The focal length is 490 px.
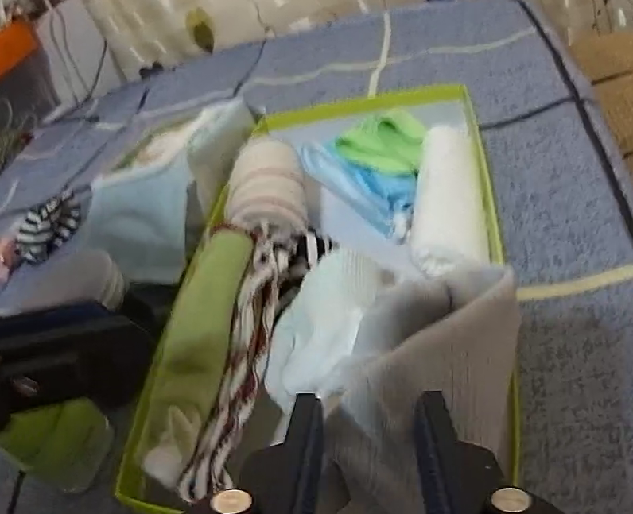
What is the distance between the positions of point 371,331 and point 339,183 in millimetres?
154

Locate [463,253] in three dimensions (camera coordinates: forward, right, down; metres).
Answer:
(0.193, 0.059, -0.002)

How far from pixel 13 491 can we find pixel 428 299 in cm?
26.4

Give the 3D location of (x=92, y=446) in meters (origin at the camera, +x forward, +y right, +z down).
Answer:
(0.215, -0.115, 0.093)

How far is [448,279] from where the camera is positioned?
0.476 feet

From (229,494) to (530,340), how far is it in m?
0.162

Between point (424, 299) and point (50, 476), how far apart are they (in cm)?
19.8

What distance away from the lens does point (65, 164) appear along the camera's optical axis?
561 mm

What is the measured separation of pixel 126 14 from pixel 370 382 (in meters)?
0.757

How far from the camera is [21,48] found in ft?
2.490

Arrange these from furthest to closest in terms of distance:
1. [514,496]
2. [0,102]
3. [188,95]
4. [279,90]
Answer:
1. [0,102]
2. [188,95]
3. [279,90]
4. [514,496]

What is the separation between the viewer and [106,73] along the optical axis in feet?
2.409

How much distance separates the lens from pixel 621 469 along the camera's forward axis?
5.56 inches

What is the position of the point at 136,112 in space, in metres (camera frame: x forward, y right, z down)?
(0.597, -0.240, -0.191)

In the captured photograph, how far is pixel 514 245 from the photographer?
24.0 cm

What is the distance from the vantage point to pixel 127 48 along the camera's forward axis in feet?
2.267

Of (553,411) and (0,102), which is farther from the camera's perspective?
(0,102)

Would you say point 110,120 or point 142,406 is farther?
point 110,120

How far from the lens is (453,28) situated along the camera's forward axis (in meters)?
0.482

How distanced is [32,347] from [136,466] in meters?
0.098

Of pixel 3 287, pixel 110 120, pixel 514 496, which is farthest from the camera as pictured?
pixel 110 120

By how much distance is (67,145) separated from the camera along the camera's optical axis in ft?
2.017

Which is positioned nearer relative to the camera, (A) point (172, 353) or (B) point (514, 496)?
(B) point (514, 496)
